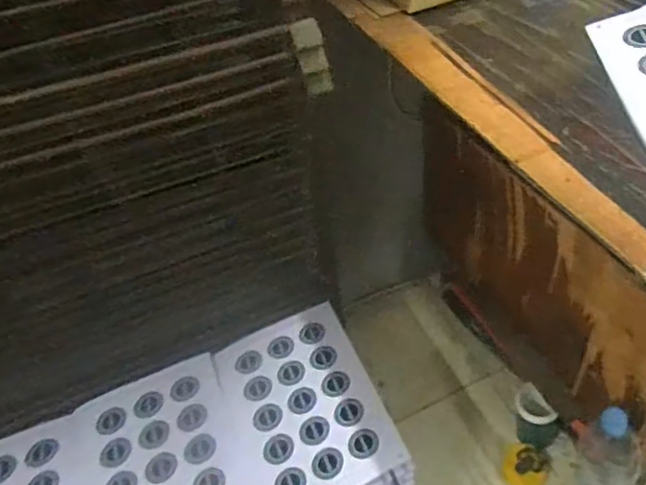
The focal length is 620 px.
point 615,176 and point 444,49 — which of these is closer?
point 615,176

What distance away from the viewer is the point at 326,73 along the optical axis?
538 millimetres

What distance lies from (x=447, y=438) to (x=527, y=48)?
2.555 ft

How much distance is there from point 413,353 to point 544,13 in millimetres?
781

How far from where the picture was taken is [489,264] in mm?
1167

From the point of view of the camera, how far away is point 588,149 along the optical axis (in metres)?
0.519

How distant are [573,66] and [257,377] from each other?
0.691m

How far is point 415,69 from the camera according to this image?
65.1 cm

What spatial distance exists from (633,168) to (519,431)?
0.772 m

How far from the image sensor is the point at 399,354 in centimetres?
131.0

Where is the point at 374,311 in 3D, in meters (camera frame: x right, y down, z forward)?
(0.119, 0.146, 1.395)

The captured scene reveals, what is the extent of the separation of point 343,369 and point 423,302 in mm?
428

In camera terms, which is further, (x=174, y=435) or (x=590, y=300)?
(x=174, y=435)

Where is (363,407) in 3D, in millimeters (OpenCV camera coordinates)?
(66, 243, 970)

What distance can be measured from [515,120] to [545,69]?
10.8 centimetres

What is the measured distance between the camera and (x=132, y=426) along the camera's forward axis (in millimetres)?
1031

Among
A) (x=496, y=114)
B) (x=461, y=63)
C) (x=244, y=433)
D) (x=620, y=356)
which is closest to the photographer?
(x=496, y=114)

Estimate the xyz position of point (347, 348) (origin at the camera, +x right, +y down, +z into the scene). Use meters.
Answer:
(0.045, 0.169, 1.055)

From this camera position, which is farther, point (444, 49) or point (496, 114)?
point (444, 49)

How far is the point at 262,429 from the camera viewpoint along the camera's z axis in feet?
3.227

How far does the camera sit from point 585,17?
0.697m

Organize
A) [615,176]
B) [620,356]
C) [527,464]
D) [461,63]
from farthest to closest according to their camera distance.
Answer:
[527,464] → [620,356] → [461,63] → [615,176]

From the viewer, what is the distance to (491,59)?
652mm
